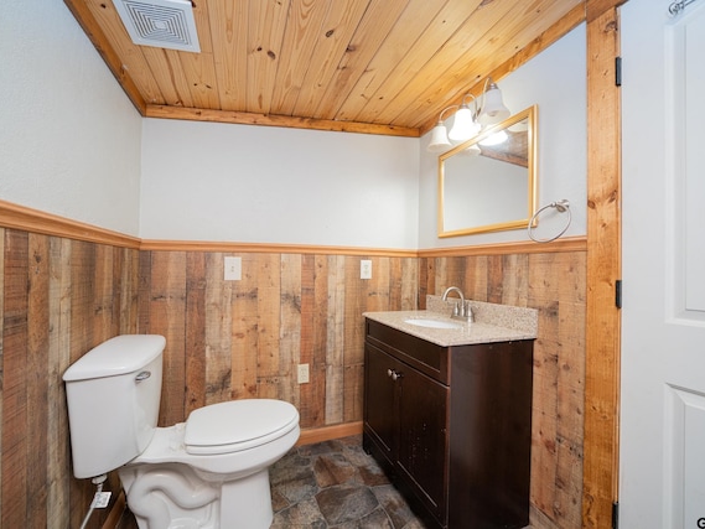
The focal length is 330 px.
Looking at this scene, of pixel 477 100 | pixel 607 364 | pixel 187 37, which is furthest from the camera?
pixel 477 100

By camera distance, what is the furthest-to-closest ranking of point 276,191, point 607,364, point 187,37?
point 276,191, point 187,37, point 607,364

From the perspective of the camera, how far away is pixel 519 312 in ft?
4.69

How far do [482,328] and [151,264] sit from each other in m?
1.83

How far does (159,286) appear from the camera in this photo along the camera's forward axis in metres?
1.91

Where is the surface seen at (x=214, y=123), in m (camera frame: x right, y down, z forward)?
(-0.84, -0.86, 2.02)

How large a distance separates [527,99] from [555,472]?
155cm

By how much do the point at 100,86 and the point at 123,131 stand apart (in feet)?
0.95

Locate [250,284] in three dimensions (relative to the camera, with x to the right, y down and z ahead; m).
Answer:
(-0.62, 0.12, 2.03)

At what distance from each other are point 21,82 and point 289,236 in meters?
1.35

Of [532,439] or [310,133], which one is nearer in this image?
[532,439]

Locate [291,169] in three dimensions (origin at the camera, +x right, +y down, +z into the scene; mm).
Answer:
(-390, -618, 2126)

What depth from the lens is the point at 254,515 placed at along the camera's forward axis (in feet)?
4.48

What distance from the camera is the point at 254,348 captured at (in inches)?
80.1

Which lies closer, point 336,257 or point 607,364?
point 607,364

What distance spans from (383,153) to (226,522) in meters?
2.18

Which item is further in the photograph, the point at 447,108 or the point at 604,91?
the point at 447,108

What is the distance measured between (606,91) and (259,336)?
79.5 inches

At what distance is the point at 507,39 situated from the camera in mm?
1376

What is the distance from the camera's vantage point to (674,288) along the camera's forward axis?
938 mm

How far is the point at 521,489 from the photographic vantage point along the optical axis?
1346mm

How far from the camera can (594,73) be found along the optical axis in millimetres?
1146

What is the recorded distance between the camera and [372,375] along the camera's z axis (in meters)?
1.88
